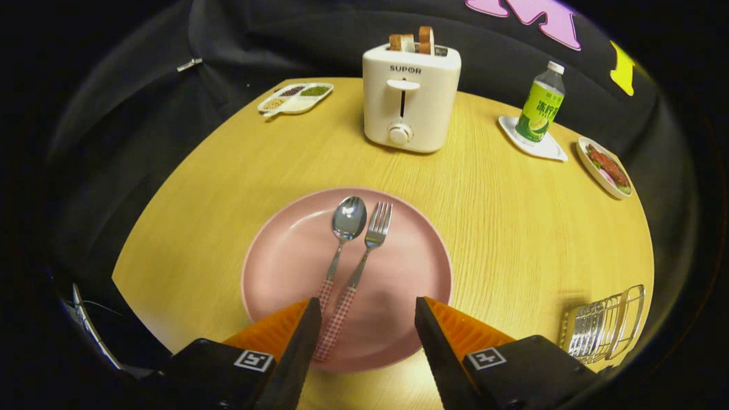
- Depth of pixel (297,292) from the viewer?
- 20.0 centimeters
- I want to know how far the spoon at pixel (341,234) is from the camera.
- 23.6 centimeters
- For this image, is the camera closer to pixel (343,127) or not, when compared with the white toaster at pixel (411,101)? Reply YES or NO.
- NO
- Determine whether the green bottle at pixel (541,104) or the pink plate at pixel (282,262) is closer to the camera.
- The pink plate
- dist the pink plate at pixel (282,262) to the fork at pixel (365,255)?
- 8.8 centimeters
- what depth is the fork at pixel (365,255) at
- 22.2 centimeters
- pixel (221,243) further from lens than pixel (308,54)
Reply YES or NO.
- NO
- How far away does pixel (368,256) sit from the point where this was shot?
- 22.3 centimeters
